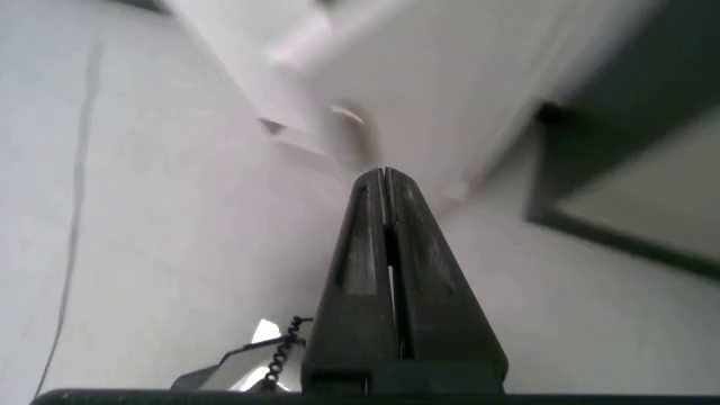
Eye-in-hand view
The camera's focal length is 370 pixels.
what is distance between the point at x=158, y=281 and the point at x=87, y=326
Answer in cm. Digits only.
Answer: 23.1
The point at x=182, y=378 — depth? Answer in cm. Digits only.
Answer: 95.7
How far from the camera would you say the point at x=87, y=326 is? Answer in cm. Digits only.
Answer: 102.6
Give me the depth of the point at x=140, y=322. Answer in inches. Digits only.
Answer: 40.0
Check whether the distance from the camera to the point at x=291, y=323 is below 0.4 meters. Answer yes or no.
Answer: No
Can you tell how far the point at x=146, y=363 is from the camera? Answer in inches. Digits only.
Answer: 39.0
